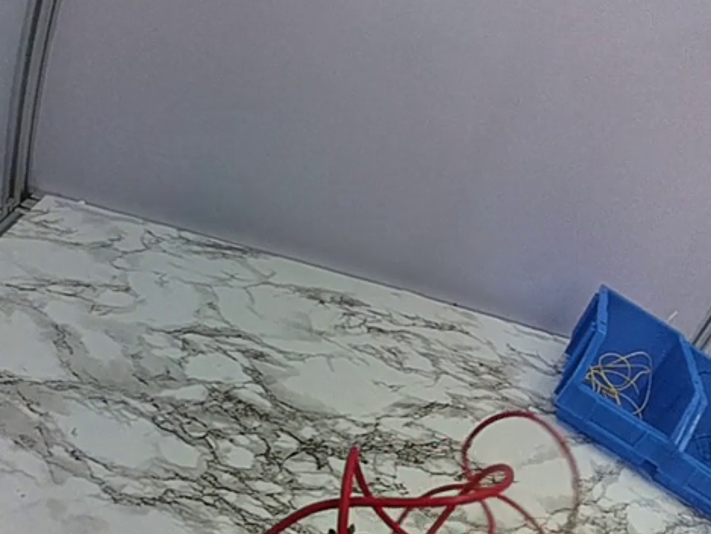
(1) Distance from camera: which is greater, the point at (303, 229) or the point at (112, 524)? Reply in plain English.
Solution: Given the point at (303, 229) and the point at (112, 524), the farther one from the lens is the point at (303, 229).
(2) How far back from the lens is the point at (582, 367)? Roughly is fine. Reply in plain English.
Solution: The camera depth at the point at (582, 367) is 0.52 meters.
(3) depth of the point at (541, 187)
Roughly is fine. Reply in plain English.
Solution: Along the camera's viewing axis, the point at (541, 187) is 0.68 meters out.
